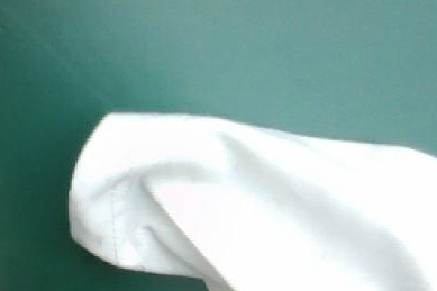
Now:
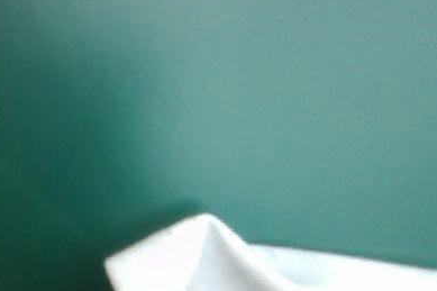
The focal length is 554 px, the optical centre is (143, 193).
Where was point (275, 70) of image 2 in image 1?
out of view
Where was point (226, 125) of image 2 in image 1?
[225, 25]
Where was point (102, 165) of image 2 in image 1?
[134, 53]
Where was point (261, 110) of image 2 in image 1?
[251, 14]
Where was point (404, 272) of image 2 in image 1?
[363, 143]
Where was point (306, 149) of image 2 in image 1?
[285, 45]
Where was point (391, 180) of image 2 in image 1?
[351, 70]
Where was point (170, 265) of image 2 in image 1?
[182, 128]
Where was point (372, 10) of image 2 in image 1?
out of view
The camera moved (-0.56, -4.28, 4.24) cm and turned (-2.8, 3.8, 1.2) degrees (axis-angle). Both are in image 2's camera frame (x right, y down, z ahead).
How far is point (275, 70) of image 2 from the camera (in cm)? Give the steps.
In image 1: out of view, so can't triangulate
Estimated depth ≈ 11.8 cm
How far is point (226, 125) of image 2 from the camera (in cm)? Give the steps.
In image 1: (225, 25)
Lens distortion: small
With the camera's turn undone = (225, 25) rotated by (2.8, -3.8, -1.2) degrees = (185, -5)
Parallax in y = -5 - 125 = -130 px
Pixels from centre = -5 - 193 = -198 px
Depth = (focal length * move down - pixels from centre * move ahead) / parallax = (554 * (-4.28) - (-198) * 4.24) / (-130) = (-2371.12 - (-839.52)) / (-130) = -1531.6 / (-130) = 11.8 cm
